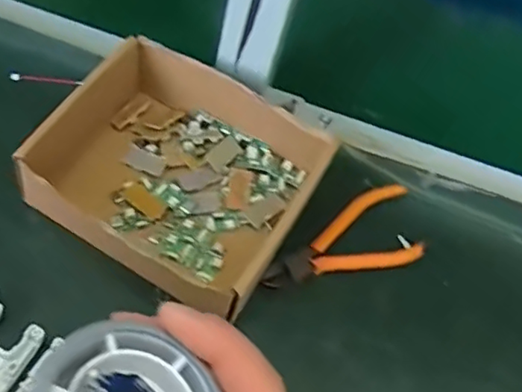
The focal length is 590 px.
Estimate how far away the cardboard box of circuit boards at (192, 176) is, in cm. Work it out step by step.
Edges: (52, 112), (278, 250)
Real size parallel to the image plane ≈ 17.6 cm
Size in the image = √((278 − 52)² + (250 − 112)²) = 265 px
Distance = focal length × real size ÷ size in the image = 590 × 17.6 ÷ 265 = 39.2 cm
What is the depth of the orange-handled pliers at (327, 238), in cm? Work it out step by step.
Edges: (260, 282), (425, 244)
Real size parallel to the image plane ≈ 11.4 cm
Size in the image = √((425 − 260)² + (282 − 244)²) = 169 px
Distance = focal length × real size ÷ size in the image = 590 × 11.4 ÷ 169 = 39.8 cm
